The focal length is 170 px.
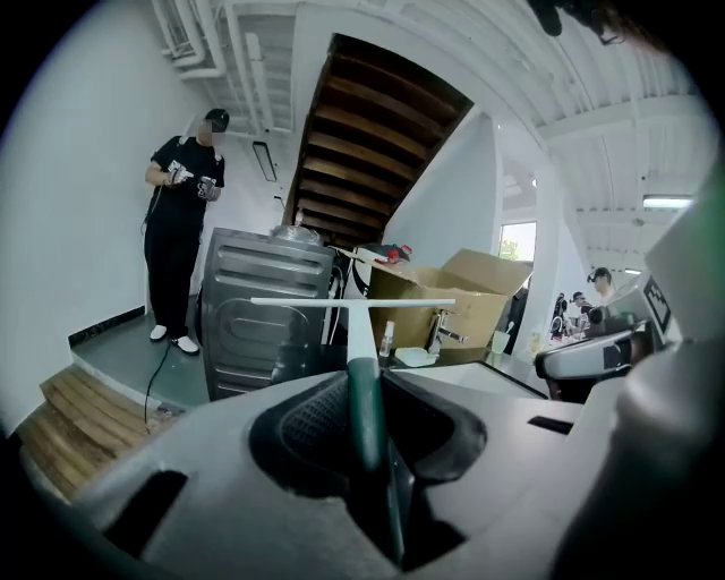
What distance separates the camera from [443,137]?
4.049 ft

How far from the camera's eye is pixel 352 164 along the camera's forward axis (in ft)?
5.383

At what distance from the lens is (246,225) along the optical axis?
10.573 feet

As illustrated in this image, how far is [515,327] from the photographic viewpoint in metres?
1.357

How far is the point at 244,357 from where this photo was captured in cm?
60.1

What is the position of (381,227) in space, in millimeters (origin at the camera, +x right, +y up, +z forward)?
(265, 916, 2453)

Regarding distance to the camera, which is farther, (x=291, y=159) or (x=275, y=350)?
(x=291, y=159)

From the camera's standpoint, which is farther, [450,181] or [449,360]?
[450,181]

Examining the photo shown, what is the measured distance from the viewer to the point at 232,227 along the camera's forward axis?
2.649m

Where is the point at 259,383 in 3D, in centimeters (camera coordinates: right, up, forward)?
(-46.1, -42.5, 63.7)

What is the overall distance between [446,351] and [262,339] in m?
0.748

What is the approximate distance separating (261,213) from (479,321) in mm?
4903

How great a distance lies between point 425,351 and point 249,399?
0.564 m

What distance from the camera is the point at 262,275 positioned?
593 mm

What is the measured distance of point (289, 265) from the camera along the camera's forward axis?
2.037 ft

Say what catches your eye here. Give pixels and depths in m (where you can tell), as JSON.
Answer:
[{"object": "blade", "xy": [354, 303]}, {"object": "green handle", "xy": [364, 397], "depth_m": 0.088}]

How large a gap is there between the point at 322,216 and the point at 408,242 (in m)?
1.342

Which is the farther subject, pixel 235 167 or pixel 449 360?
pixel 235 167
